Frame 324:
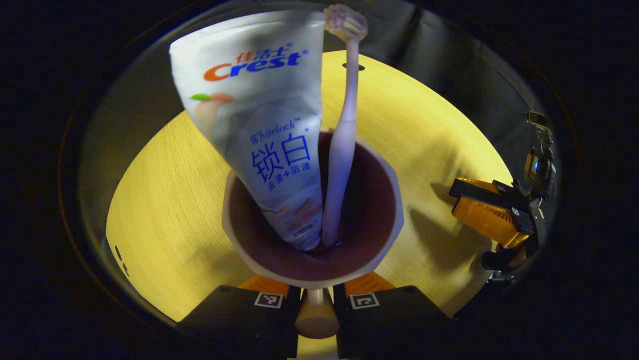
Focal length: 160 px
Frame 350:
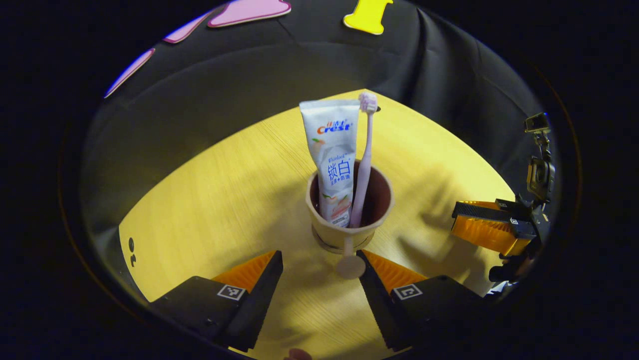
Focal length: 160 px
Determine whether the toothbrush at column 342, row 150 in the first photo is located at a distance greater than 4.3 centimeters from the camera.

Yes

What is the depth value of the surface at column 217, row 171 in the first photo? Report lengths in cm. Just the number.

17.8

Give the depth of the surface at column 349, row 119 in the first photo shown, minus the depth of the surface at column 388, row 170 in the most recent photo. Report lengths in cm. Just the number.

-17.1

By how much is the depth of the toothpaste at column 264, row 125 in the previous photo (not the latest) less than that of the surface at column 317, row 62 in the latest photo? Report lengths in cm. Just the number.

22.1

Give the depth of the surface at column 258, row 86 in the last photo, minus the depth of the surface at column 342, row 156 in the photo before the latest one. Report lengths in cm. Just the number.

17.7

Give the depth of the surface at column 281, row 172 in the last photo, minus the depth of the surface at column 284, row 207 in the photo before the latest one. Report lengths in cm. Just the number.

17.5

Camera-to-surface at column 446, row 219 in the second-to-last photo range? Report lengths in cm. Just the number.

17.1

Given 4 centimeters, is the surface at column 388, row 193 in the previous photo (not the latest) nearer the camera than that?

No

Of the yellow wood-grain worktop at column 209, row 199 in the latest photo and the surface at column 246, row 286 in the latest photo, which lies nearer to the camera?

surface at column 246, row 286 in the latest photo

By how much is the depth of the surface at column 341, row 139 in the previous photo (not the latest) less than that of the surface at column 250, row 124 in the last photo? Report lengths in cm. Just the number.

25.6

